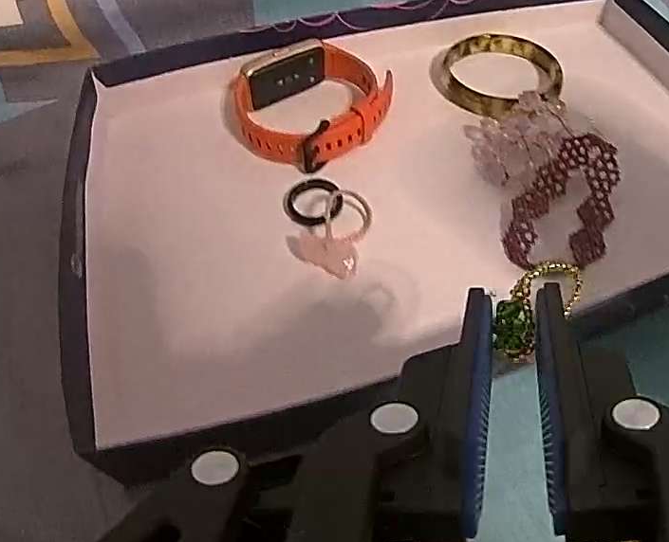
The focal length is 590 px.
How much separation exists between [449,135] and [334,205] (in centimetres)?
6.4

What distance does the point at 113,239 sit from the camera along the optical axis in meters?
0.231

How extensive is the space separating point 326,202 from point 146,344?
0.091 metres

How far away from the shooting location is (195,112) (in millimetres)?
272

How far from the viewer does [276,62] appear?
0.254 m

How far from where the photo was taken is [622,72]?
0.891 ft

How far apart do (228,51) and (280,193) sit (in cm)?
8.3

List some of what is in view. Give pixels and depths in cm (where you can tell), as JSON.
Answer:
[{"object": "dark blue tray", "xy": [78, 226], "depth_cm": 20.7}, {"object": "bangle", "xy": [497, 73]}, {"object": "purple beaded bracelet", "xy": [566, 198]}, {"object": "orange watch", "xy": [312, 103], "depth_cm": 26.9}]

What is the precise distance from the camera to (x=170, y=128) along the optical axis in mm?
267

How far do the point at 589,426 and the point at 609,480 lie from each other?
10 millimetres

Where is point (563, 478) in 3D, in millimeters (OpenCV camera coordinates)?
(29, 30, 73)

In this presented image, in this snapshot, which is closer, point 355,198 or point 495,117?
point 355,198

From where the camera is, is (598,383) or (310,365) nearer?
(598,383)

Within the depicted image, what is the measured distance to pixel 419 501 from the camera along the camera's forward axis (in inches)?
2.95

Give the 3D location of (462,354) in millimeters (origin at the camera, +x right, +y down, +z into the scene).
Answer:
(22, 15, 99)

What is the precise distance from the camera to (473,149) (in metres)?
0.244

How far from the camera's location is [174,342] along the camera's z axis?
20.2 cm

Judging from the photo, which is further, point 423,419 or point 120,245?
point 120,245
